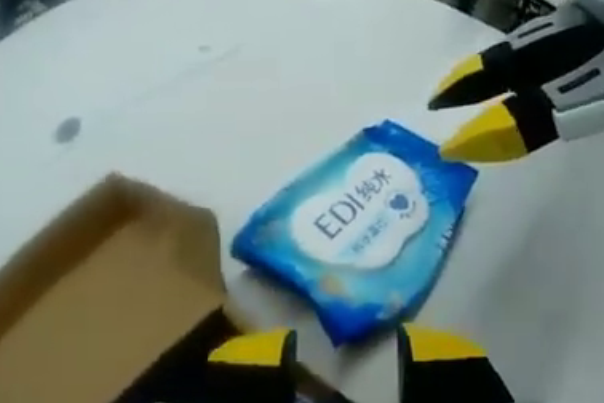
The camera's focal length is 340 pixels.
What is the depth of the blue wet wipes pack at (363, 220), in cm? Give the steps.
True size ≈ 12.0 cm
Edge pixels: (307, 171), (434, 281)
Size in the image = √((434 - 307)² + (281 - 171)²) = 168 px
Distance from the camera = focal length · true size / size in the image = 340 · 12.0 / 168 = 24.3 cm
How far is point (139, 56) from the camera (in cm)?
38.7
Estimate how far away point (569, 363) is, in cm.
20.8
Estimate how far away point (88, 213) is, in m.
0.198
